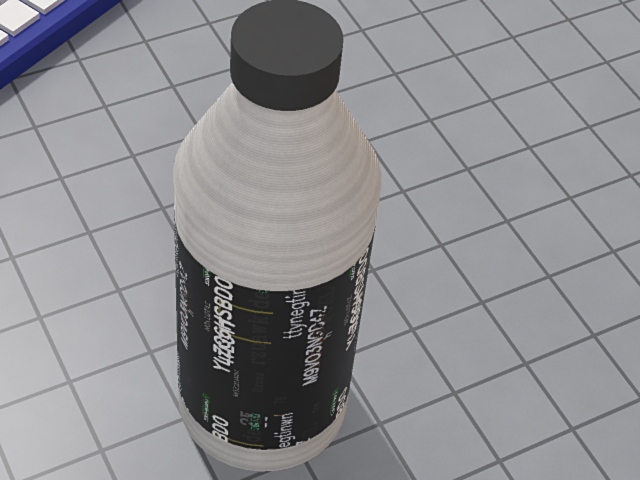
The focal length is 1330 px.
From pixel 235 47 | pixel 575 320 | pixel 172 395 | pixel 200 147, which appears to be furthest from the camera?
pixel 575 320

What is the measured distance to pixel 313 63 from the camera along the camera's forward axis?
0.348m

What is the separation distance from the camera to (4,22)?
0.583 meters

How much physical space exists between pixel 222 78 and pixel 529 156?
0.460 ft

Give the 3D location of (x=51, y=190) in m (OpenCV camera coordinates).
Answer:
(-0.110, -0.020, 0.546)

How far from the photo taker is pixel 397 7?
634mm

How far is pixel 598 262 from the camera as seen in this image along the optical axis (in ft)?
1.778

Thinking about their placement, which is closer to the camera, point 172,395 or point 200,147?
point 200,147

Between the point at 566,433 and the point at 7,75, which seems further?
the point at 7,75

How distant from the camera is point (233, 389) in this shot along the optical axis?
0.432m

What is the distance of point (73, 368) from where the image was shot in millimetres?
492

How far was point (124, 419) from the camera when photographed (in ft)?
1.573

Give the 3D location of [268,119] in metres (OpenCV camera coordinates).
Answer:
(-0.014, -0.033, 0.360)

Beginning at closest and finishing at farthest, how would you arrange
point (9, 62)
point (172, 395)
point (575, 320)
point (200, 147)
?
point (200, 147)
point (172, 395)
point (575, 320)
point (9, 62)

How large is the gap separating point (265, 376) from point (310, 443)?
52mm

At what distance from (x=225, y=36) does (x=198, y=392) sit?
21.9 cm

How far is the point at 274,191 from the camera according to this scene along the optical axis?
1.207 feet

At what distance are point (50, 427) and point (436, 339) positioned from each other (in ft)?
0.487

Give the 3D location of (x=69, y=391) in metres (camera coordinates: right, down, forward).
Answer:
(-0.091, 0.055, 0.485)

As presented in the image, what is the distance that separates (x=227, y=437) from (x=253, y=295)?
0.277 ft

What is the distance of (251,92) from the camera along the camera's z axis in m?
0.353

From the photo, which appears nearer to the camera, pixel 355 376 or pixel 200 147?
pixel 200 147

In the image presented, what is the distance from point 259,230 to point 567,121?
0.850 feet
